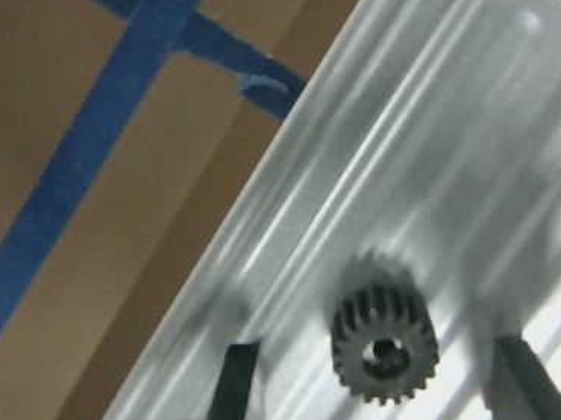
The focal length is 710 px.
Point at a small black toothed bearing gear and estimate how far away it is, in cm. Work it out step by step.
Pixel: (384, 338)
Edge pixels: (363, 289), (400, 400)
Apparent size = sqrt((400 - 363)^2 + (400 - 289)^2) = 117 px
Actual size ≈ 2.3 cm
Depth = focal length * actual size / apparent size = 710 * 2.3 / 117 = 14.0 cm
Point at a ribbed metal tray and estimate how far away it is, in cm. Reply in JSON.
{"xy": [552, 114], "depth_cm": 14.4}
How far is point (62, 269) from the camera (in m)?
0.154
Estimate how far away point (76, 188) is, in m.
0.150
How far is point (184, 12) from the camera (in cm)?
14.3
